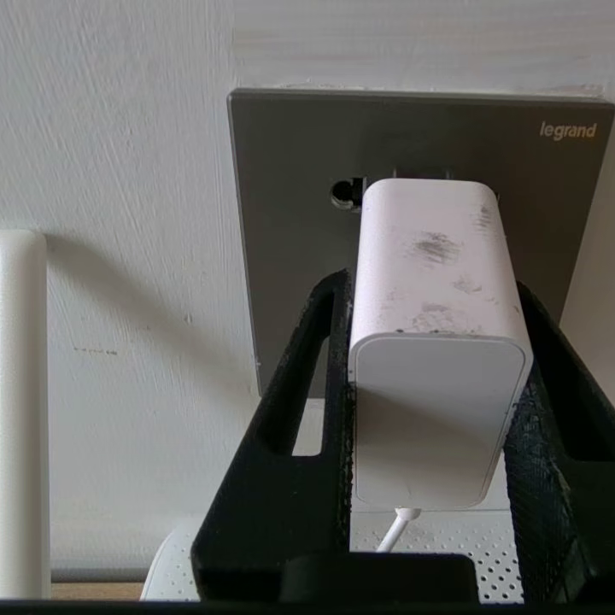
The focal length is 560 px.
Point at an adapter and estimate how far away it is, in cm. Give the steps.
Pixel: (436, 341)
Opposite edges: (348, 358), (532, 358)
Size in pixels = 532 - 348 = 184 px
Physical size: about 3.1 cm
Depth = focal length * physical size / size in pixels = 560 * 3.1 / 184 = 9.4 cm
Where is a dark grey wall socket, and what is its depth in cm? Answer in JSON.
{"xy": [286, 214], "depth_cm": 13.6}
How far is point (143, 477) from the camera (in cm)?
19.9
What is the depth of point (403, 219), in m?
0.113
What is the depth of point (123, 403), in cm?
18.0
